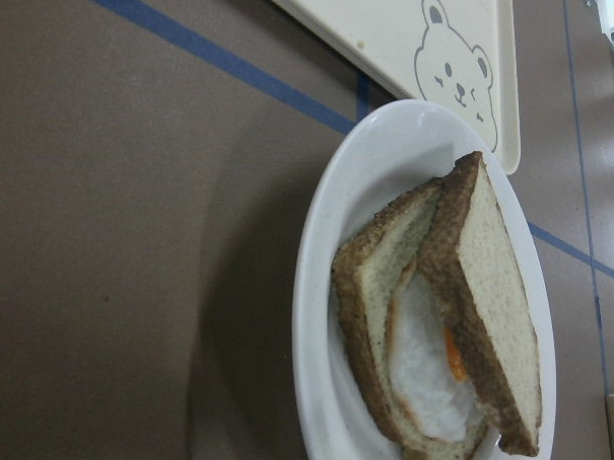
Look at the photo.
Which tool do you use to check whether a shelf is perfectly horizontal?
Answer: A spirit level
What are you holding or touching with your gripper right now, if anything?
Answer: Nothing that can be seen
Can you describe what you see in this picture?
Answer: A sandwich with a fried egg between slices of bread sits in a white oval dish on a brown surface with blue lines, next to a cream tray with a bear drawing.
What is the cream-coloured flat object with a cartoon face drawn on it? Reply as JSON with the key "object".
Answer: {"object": "tray"}
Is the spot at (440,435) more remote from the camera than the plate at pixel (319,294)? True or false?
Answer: True
